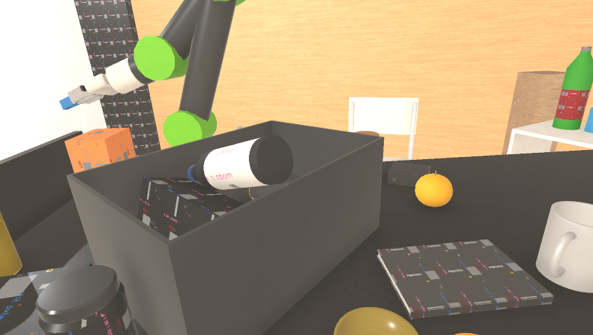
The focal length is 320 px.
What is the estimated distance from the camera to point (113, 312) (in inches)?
11.69

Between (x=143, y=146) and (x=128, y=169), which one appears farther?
(x=143, y=146)

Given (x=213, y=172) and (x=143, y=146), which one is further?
(x=143, y=146)

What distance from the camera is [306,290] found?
427mm

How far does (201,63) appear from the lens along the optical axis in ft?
2.142

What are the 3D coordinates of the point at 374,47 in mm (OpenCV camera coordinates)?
(648, -996, 2619)

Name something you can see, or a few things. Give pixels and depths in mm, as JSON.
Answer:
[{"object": "book", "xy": [459, 279], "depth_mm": 423}, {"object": "box", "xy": [407, 174], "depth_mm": 730}, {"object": "jar", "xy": [86, 304], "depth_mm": 277}, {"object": "mug", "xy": [576, 250], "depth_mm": 398}]

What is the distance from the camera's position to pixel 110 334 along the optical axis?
0.297 m

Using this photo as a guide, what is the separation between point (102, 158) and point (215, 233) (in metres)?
0.426

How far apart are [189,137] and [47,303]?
460 mm

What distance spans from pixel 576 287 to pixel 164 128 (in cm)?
75.6

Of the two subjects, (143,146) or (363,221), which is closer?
(363,221)

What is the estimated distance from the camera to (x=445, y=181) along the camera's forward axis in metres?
0.611

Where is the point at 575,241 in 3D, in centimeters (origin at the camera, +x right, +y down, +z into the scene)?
(35.1, 9.4, 39.6)

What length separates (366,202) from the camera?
1.692 feet

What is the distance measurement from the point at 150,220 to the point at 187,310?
0.196 metres

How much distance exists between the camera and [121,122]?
5.073 feet

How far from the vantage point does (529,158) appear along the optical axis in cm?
87.0
